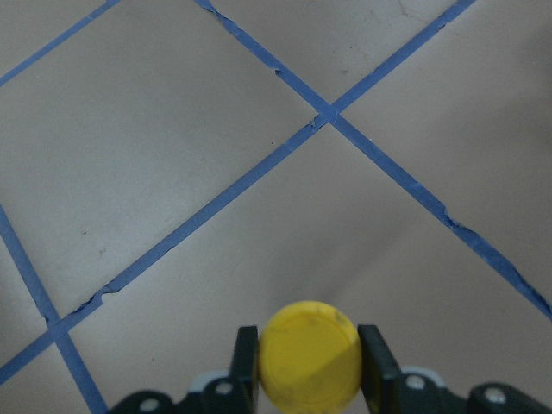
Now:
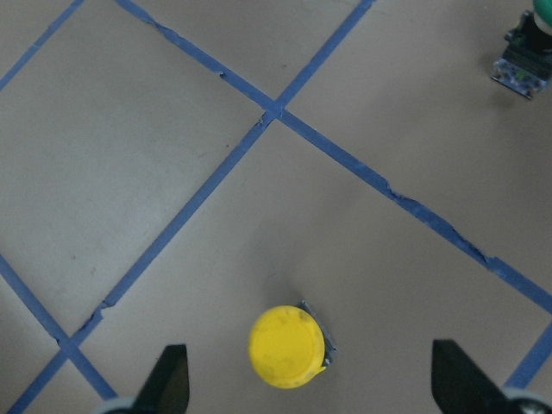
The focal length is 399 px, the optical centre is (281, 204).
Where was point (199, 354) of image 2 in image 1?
[203, 364]
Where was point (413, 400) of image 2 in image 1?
out of view
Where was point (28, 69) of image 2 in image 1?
[78, 37]
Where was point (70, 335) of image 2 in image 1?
[62, 316]
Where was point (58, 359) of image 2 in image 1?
[42, 340]
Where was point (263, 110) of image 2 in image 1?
[316, 113]
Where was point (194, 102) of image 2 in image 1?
[244, 93]
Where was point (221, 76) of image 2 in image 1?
[276, 72]
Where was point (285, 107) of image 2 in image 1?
[340, 112]
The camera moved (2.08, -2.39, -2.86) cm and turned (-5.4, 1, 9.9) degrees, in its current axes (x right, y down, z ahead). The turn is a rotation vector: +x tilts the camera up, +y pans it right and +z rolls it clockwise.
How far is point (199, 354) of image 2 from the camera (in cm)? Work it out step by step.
Same point in image 1: (203, 364)
Lens distortion: small
With the camera's turn undone = (203, 364) rotated by (5.4, -1, -9.9) degrees = (223, 333)
Shift in x = 223 - 199 = 24 px
Pixels from centre = 223 - 281 = -58 px
Depth = (focal length * move right - pixels from centre * move ahead) / shift = (399 * 2.08 - (-58) * (-2.86)) / 24 = (829.92 - 165.88) / 24 = 664.04 / 24 = 27.7 cm
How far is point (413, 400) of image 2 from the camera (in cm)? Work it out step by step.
Same point in image 1: out of view, so can't triangulate
Depth by eye ~ 24.6 cm
